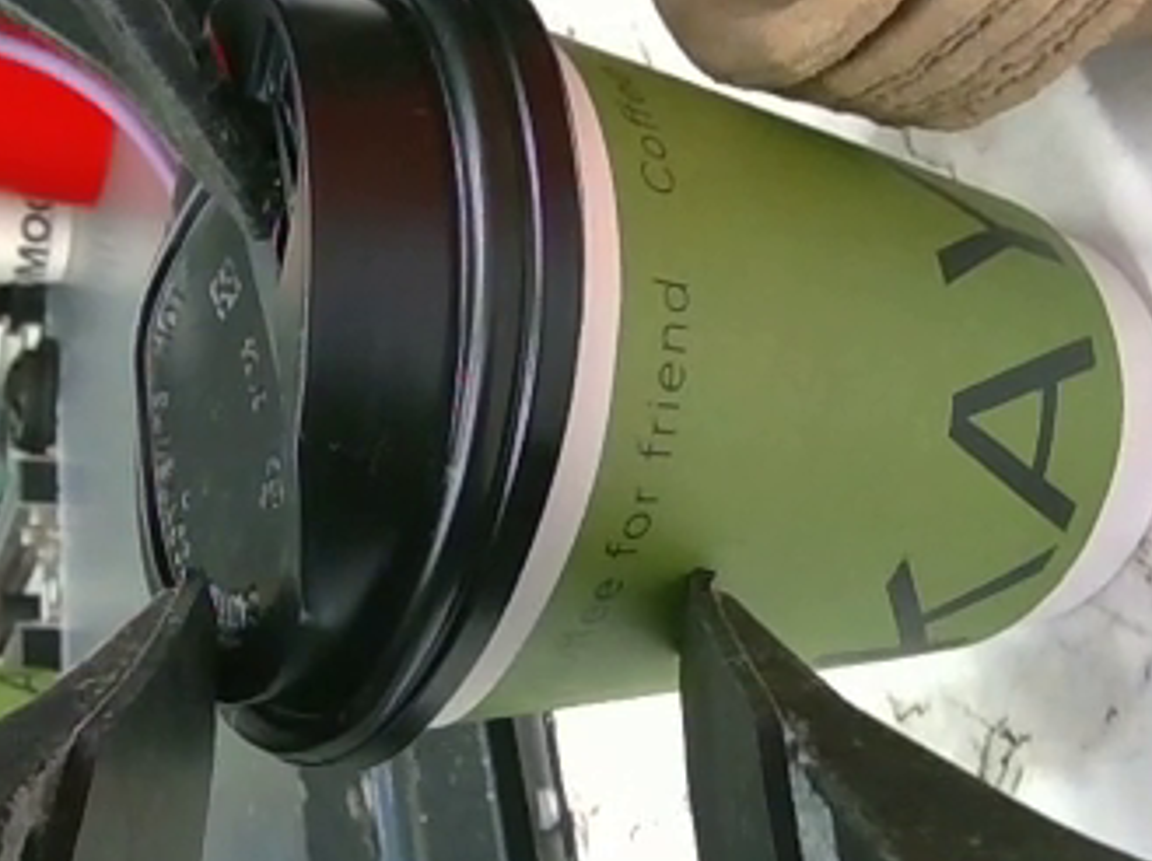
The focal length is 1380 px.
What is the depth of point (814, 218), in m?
0.149
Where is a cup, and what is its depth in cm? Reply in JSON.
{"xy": [593, 334], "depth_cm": 12.9}
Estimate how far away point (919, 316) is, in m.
0.154
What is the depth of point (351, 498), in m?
0.126
